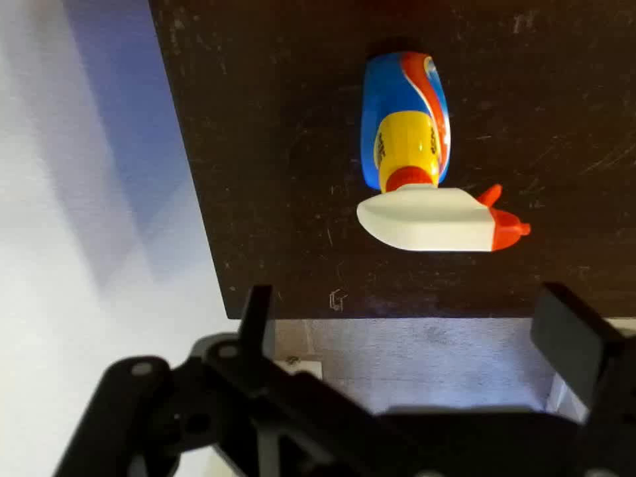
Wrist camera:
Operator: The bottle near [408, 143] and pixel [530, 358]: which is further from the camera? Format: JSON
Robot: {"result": "pixel [530, 358]"}
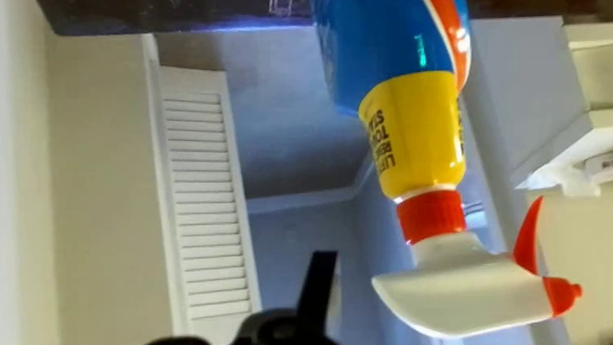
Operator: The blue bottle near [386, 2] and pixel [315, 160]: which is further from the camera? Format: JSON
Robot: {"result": "pixel [315, 160]"}
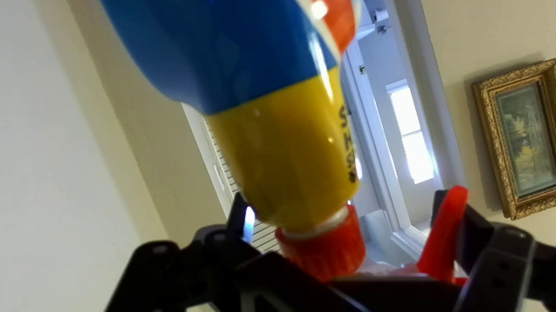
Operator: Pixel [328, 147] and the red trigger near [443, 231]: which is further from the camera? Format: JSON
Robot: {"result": "red trigger near [443, 231]"}
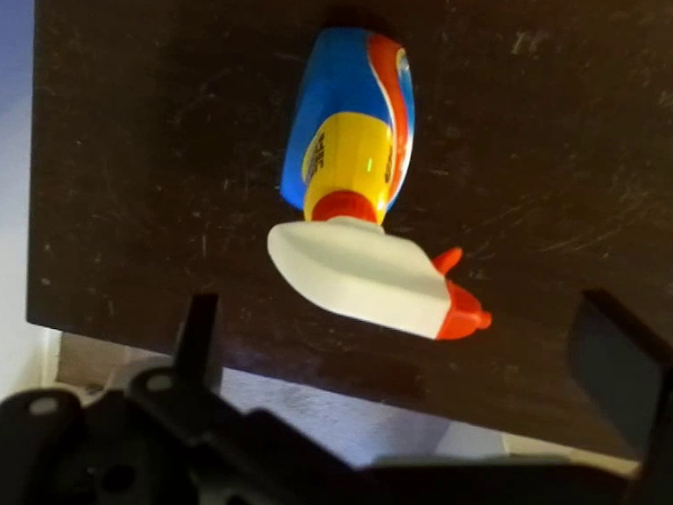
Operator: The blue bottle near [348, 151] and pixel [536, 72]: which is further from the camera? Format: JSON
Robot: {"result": "pixel [536, 72]"}
